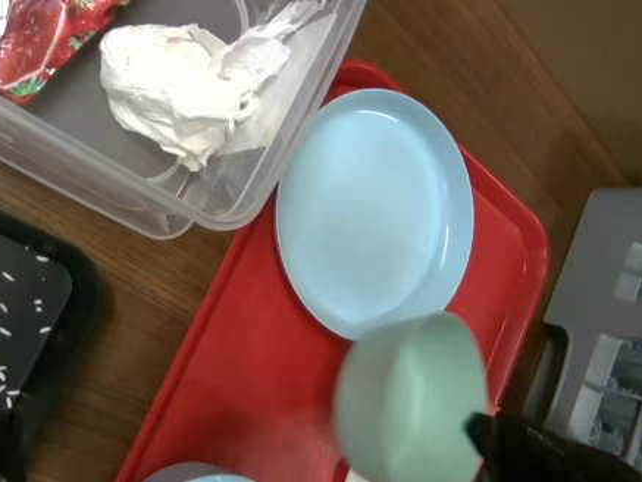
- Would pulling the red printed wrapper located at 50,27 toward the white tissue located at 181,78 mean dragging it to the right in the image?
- Yes
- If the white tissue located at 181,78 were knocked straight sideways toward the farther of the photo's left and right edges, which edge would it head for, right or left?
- Right
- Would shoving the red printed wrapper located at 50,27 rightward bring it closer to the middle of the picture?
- Yes
